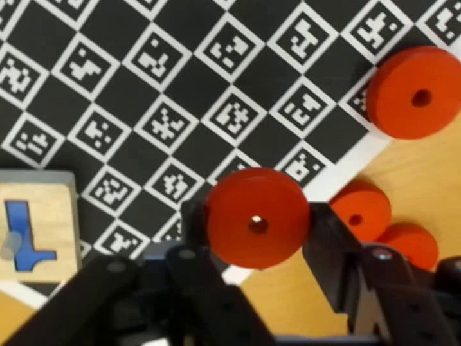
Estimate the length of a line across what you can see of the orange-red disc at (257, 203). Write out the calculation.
Physical size ~ 3.6 cm
Edges: (257, 168), (257, 269)
Size in pixels = 269 - 168 = 101 px
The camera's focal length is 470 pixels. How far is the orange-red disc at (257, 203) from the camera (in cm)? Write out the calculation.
Distance from the camera = focal length * physical size / size in pixels = 470 * 3.6 / 101 = 16.8 cm
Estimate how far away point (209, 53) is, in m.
0.183
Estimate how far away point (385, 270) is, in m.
0.118
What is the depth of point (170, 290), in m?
0.117
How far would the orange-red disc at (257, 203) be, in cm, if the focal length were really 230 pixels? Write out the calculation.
Distance from the camera = focal length * physical size / size in pixels = 230 * 3.6 / 101 = 8.2 cm
